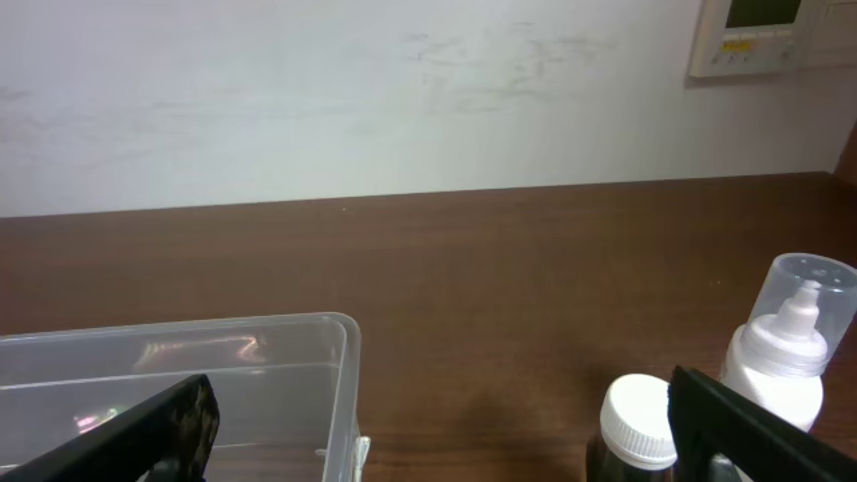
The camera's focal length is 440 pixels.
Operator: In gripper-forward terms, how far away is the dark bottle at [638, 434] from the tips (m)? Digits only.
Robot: 0.049
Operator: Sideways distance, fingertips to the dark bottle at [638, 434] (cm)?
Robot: 8.3 to the right
